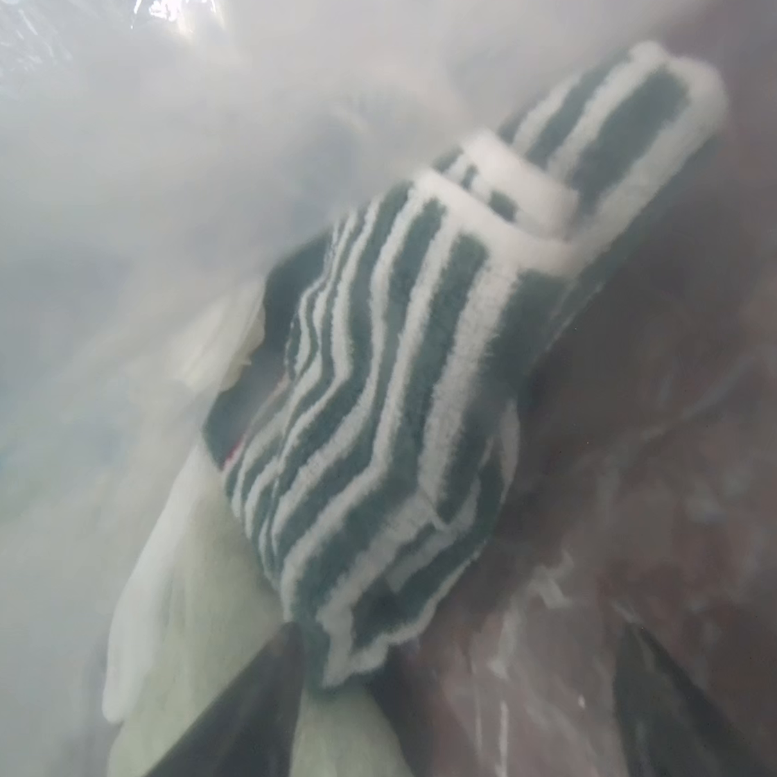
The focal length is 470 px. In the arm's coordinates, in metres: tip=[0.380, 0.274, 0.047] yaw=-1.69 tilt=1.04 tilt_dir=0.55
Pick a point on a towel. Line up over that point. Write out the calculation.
Towel: at (364, 420)
Where the gripper would land: (573, 617)
Offset right in the image ≈ -0.026 m
Offset up in the image ≈ 0.045 m
Image right, in the arm's axes = (cos(yaw), sin(yaw)) = (cos(-1.69), sin(-1.69)) = (-0.119, -0.993)
Image up, in the arm's axes = (-sin(yaw), cos(yaw)) = (0.993, -0.119)
Move = offset right * image right + offset up * image up = -0.026 * (-0.119, -0.993) + 0.045 * (0.993, -0.119) = (0.048, 0.020) m
Target = tip + move = (0.380, 0.274) + (0.048, 0.020) = (0.428, 0.294) m
Distance to move = sqrt(0.048^2 + 0.020^2) = 0.052 m
Already lined up (within 0.02 m)? 0.052 >= 0.02, so no
